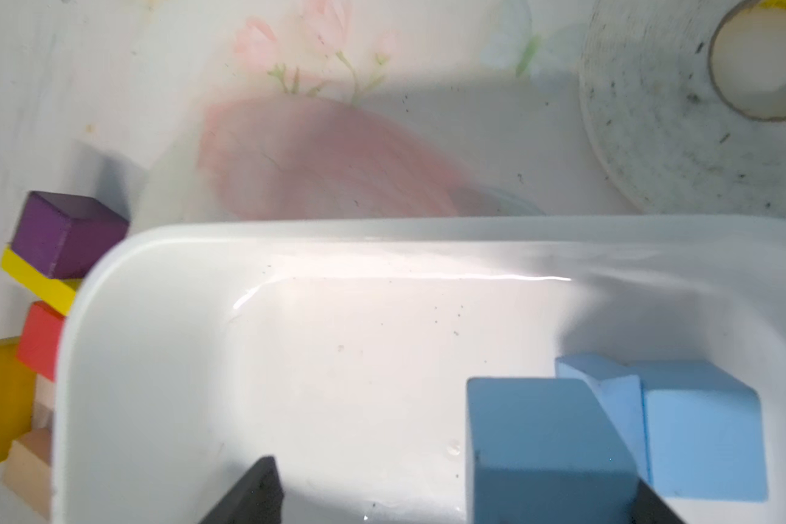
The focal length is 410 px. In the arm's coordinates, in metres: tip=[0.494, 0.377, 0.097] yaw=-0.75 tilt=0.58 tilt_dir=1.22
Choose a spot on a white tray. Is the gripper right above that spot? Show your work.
White tray: at (302, 343)
Spot straight below the gripper: (473, 387)
Gap right in the image ≈ -0.076 m
Gap up in the image ≈ 0.013 m
Image right, in the arm's axes = (cos(yaw), sin(yaw)) = (cos(-0.75), sin(-0.75)) = (0.732, -0.682)
Image up, in the arm's axes = (-sin(yaw), cos(yaw)) = (0.682, 0.732)
Move = gap right · image right + gap up · image up = -0.076 · (0.732, -0.682) + 0.013 · (0.682, 0.732) = (-0.047, 0.061) m
New position = tip + move = (0.494, 0.377) + (-0.047, 0.061) = (0.447, 0.438) m
Distance to move = √((-0.047)² + 0.061²) = 0.077 m
Lined up (within 0.02 m)? 0.077 ≥ 0.02, so no
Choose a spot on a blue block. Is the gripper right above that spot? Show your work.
Blue block: at (549, 460)
Spot straight below the gripper: (473, 387)
Gap right in the image ≈ 0.025 m
Gap up in the image ≈ 0.014 m, after correcting for the viewing angle (in raw pixels, the point is below the landing spot)
Image right, in the arm's axes = (cos(yaw), sin(yaw)) = (cos(-0.75), sin(-0.75)) = (0.732, -0.682)
Image up, in the arm's axes = (-sin(yaw), cos(yaw)) = (0.682, 0.732)
Move = gap right · image right + gap up · image up = 0.025 · (0.732, -0.682) + 0.014 · (0.682, 0.732) = (0.028, -0.007) m
New position = tip + move = (0.494, 0.377) + (0.028, -0.007) = (0.522, 0.370) m
Distance to move = √(0.028² + (-0.007)²) = 0.029 m
Lined up (within 0.02 m)? 0.029 ≥ 0.02, so no
